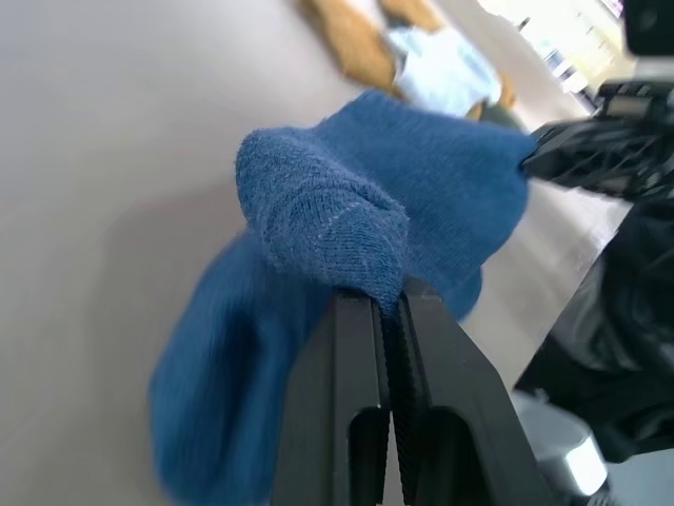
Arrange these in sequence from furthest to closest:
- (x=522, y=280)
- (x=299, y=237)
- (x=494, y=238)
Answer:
(x=522, y=280) → (x=494, y=238) → (x=299, y=237)

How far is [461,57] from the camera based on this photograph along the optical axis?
36.2cm

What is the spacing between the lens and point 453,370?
64 millimetres

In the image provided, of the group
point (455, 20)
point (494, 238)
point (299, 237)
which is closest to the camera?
point (299, 237)

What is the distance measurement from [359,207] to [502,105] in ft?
1.13

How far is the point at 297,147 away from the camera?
110 mm

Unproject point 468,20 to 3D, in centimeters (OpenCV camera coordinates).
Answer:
(14.9, -26.8, 47.0)

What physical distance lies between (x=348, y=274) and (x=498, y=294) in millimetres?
180

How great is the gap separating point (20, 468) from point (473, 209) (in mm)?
156

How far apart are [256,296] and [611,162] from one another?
17.2 centimetres

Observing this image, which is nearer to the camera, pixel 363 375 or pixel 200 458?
pixel 363 375

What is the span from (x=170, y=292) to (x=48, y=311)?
0.03 meters

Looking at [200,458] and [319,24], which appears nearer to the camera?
[200,458]

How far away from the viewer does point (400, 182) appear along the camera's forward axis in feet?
0.50

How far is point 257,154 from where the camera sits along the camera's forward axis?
107 millimetres

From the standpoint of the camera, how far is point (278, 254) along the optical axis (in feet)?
0.31

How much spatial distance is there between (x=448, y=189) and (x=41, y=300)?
13.6cm

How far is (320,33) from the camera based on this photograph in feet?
0.87

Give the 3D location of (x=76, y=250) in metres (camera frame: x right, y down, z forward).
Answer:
(-0.078, -0.001, 0.124)

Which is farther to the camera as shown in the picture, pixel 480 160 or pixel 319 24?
pixel 319 24

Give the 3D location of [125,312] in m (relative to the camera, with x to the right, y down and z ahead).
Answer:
(-0.062, 0.017, 0.121)

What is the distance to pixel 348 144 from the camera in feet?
0.49

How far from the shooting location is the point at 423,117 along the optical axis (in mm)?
160
